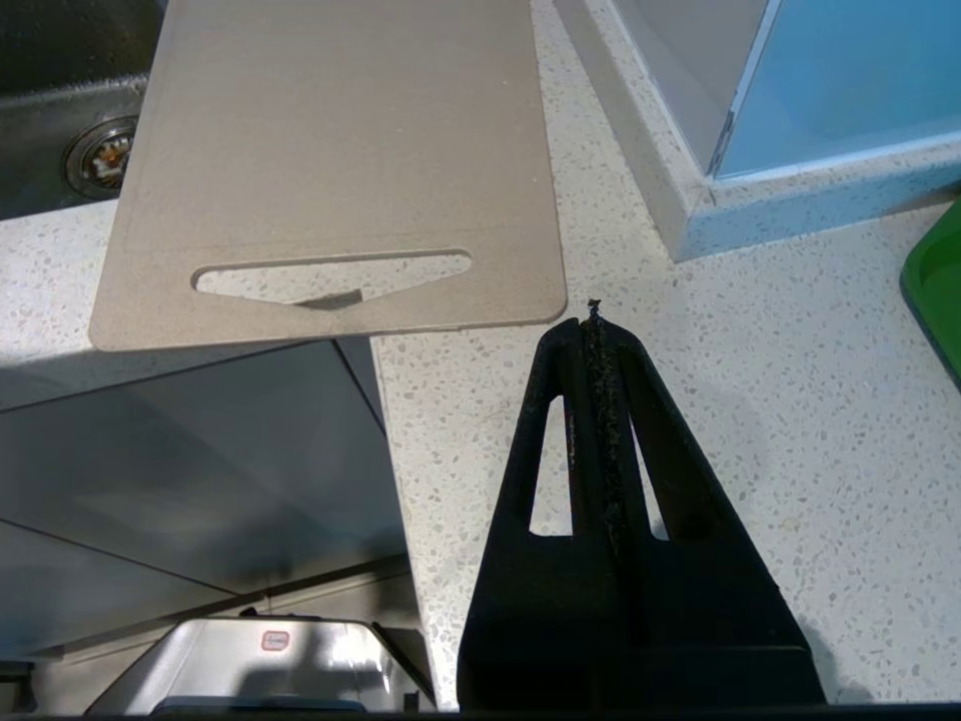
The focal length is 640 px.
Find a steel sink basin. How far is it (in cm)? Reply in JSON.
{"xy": [15, 73], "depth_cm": 68.5}
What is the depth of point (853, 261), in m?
0.364
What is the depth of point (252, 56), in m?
0.425
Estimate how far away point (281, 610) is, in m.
1.128
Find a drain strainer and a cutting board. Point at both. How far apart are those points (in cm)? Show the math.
Drain strainer: at (99, 148), depth ≈ 69.0 cm
Cutting board: at (339, 146), depth ≈ 39.2 cm
Gap in the image plane ≈ 36.1 cm
Depth gap = 69.0 − 39.2 = 29.8 cm
Straight-line distance = √(gap in the image plane² + depth gap²) = √(36.1² + 29.8²) = 46.8 cm
